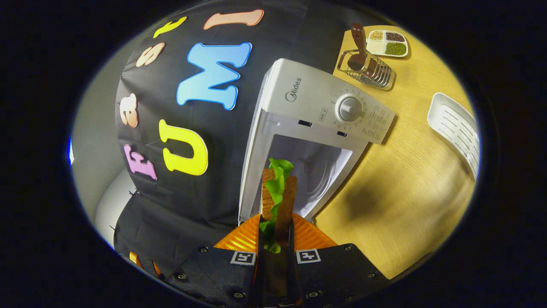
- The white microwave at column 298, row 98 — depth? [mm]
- 151 millimetres.
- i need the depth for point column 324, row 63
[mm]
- 401 millimetres.
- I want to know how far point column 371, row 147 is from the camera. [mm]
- 253 millimetres.
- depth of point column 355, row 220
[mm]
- 251 millimetres.
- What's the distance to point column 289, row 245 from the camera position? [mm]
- 76 millimetres.
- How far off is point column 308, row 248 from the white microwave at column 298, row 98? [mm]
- 169 millimetres.
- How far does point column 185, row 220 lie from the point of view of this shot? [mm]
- 763 millimetres.
